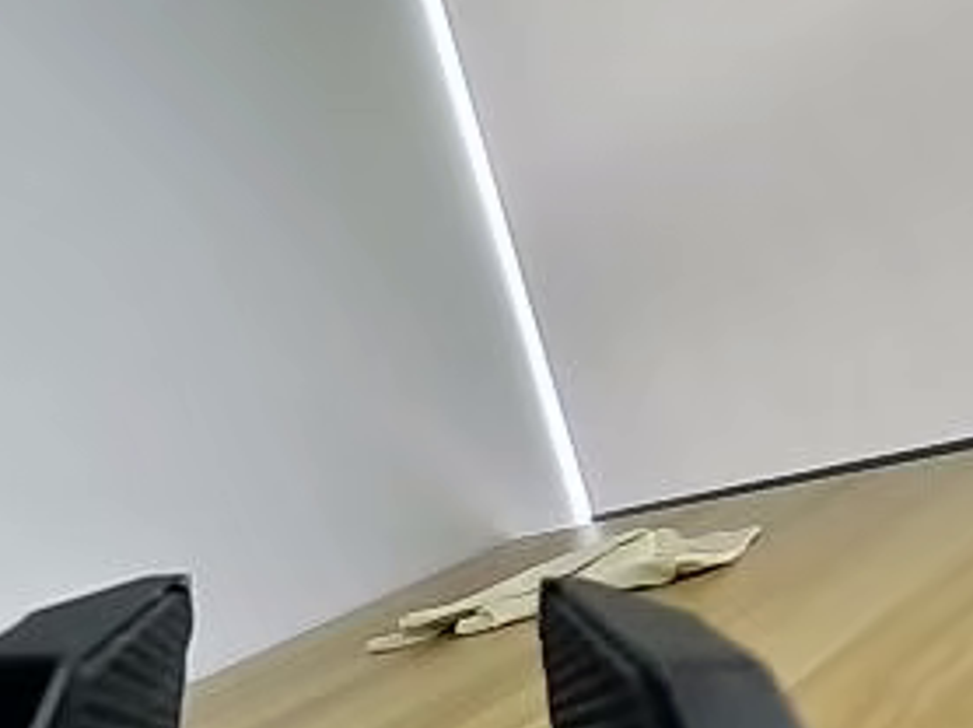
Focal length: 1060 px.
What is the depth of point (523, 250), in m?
1.148
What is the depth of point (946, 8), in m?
0.868
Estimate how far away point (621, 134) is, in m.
1.055
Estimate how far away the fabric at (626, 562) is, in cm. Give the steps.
Actual span: about 29.3 cm
Edge pixels: (398, 624), (753, 528)
Apparent span = sqrt((753 - 398)^2 + (624 - 528)^2) = 368 px
Depth = focal length * actual span / apparent span = 1060 * 29.3 / 368 = 84.4 cm
